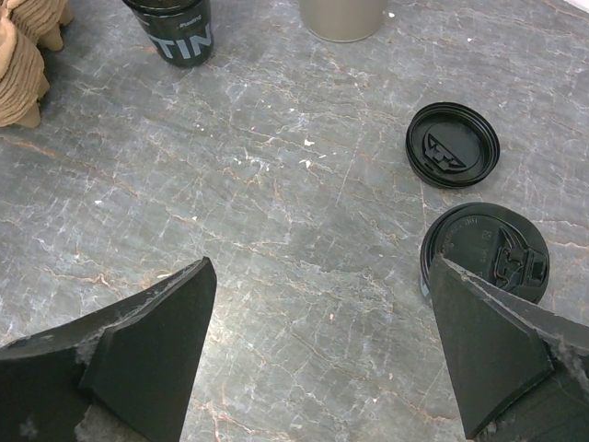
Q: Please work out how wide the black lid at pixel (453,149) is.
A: 9.4 centimeters
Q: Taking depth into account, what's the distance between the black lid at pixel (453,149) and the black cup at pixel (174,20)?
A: 30.0 centimeters
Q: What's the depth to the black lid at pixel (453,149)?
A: 40.1 centimeters
